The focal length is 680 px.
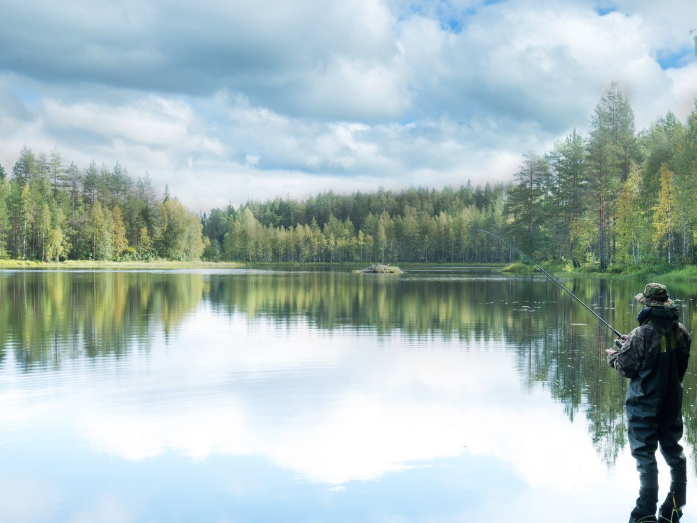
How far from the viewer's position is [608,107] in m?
63.5

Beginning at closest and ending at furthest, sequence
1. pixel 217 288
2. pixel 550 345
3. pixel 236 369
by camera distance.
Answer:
pixel 236 369 < pixel 550 345 < pixel 217 288

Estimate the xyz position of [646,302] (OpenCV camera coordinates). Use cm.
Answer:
(300, 41, 657)

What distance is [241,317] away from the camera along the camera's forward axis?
26847 millimetres

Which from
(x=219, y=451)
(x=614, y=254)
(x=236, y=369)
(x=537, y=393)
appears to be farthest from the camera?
(x=614, y=254)

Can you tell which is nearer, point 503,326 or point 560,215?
point 503,326

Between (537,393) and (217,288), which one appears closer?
(537,393)

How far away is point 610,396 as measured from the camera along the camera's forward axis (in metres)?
11.8

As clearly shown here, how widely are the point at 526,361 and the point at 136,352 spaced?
32.4 feet

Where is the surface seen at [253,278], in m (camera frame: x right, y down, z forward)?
(-8.75, 1.70, 64.72)

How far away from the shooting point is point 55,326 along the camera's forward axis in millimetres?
22799

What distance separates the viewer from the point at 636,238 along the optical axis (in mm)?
56921

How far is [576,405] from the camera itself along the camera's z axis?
11.2 m

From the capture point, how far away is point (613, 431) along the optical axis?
946cm

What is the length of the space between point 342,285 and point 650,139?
39.3m

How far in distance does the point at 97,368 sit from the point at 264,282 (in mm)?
41261

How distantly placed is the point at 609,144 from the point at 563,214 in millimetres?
9457

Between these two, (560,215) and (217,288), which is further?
(560,215)

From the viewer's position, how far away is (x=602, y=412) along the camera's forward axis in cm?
1070

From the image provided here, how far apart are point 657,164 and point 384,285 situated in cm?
2895

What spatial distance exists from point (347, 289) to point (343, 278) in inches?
720

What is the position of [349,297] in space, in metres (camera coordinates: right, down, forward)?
(0.12, 2.06, 38.10)

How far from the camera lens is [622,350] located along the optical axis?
6547mm
